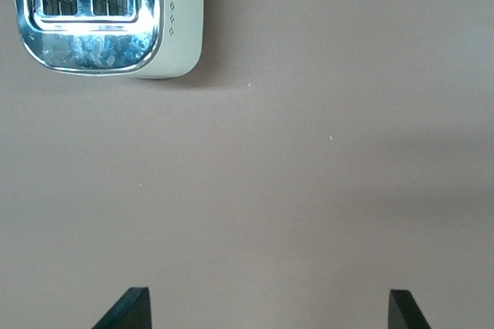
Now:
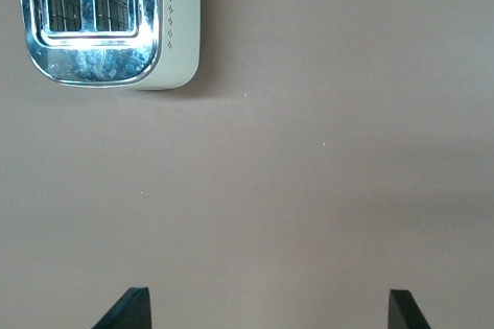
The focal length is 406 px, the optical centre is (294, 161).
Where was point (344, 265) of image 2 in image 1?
[349, 263]
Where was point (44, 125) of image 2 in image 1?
[39, 114]
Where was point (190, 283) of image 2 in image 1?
[190, 279]
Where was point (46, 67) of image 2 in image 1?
[40, 53]
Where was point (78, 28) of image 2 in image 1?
[74, 12]
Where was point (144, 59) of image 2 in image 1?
[144, 45]
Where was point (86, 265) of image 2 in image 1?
[83, 259]
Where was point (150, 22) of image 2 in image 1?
[151, 6]
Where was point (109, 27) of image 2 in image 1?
[106, 11]
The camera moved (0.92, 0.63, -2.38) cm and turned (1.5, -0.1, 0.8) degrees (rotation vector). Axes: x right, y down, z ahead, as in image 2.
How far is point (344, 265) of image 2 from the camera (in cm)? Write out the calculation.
In image 1: (349, 263)
Lens distortion: small
With the camera's turn undone = (349, 263) rotated by (-1.5, 0.1, -0.8) degrees = (352, 274)
Shift in y = 274 - 265 = 9 px, too small to triangulate
Estimated depth ≈ 64.4 cm
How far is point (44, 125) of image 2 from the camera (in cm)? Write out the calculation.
In image 1: (39, 114)
Lens distortion: small
With the camera's turn undone = (39, 114) rotated by (-1.5, 0.1, -0.8) degrees = (40, 128)
Shift in x = 40 - 44 = -4 px, too small to triangulate
Estimated depth ≈ 63.1 cm
